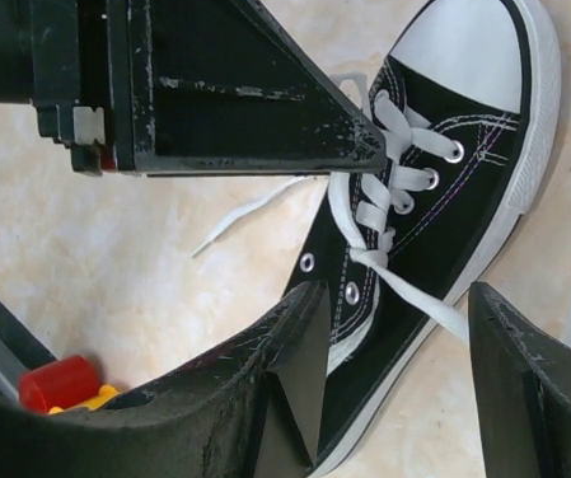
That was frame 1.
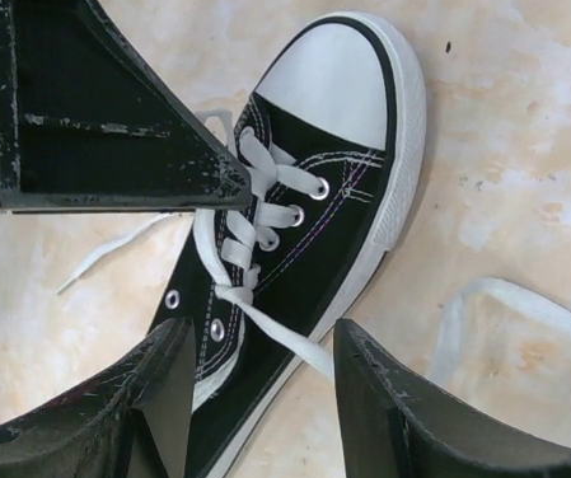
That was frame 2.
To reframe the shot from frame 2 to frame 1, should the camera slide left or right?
left
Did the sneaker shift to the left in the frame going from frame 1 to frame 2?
yes
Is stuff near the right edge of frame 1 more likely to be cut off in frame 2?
no
